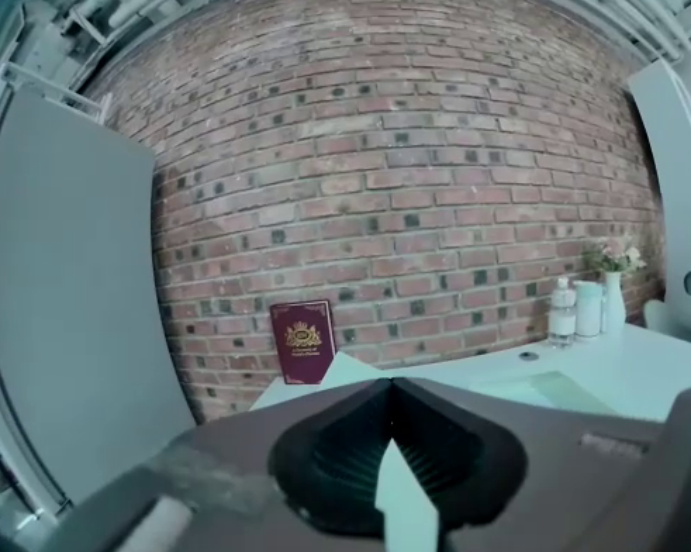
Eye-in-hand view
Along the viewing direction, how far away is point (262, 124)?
From the lens, point (262, 124) is about 21.5 inches away.

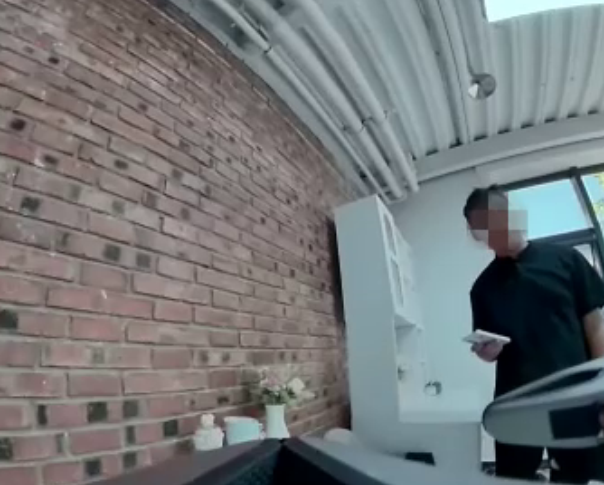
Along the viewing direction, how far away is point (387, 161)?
From the lens, point (387, 161) is about 87.4 inches away.

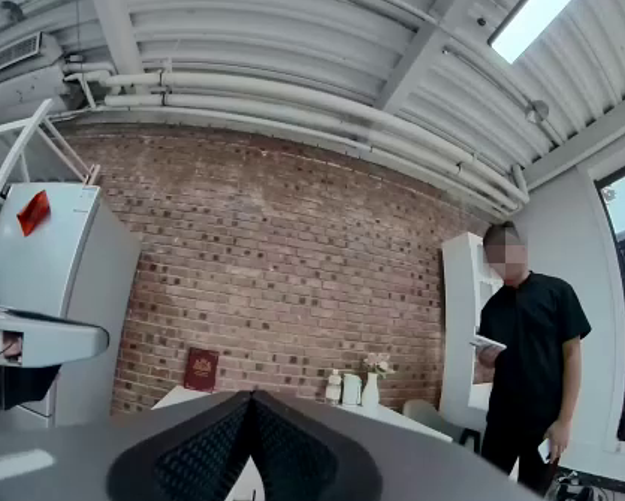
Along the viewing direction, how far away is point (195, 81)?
From the lens, point (195, 81) is about 43.7 inches away.

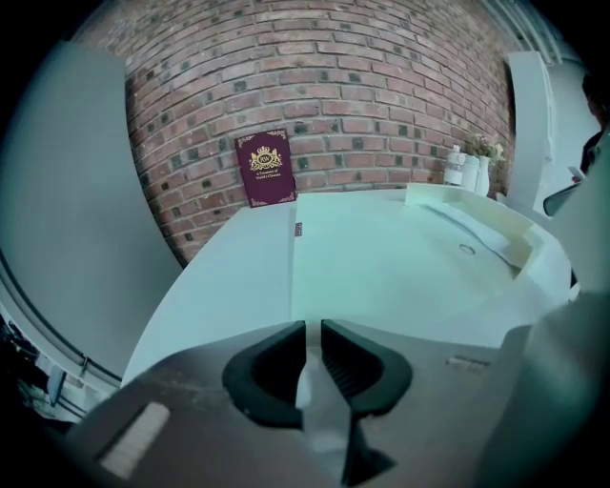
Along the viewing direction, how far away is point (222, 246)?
From the lens, point (222, 246) is about 10.1 inches away.

